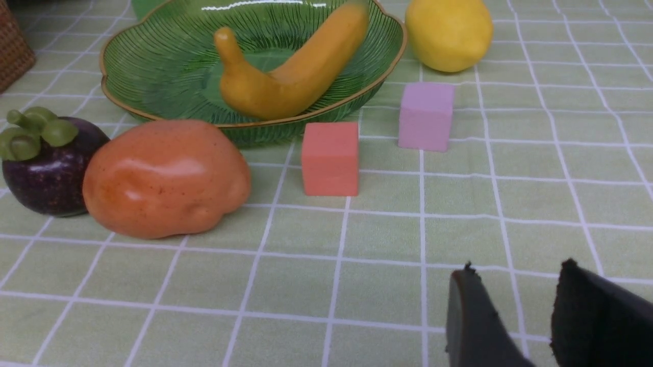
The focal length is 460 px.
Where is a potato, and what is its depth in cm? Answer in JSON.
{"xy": [166, 178], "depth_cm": 25.4}
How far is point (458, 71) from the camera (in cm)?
40.9
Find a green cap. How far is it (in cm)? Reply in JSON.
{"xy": [35, 129], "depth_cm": 27.6}
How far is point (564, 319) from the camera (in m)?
0.104
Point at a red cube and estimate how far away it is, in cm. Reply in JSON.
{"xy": [330, 157], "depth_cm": 27.9}
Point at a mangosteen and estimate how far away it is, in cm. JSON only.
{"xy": [48, 168], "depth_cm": 27.8}
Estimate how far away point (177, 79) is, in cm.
42.0
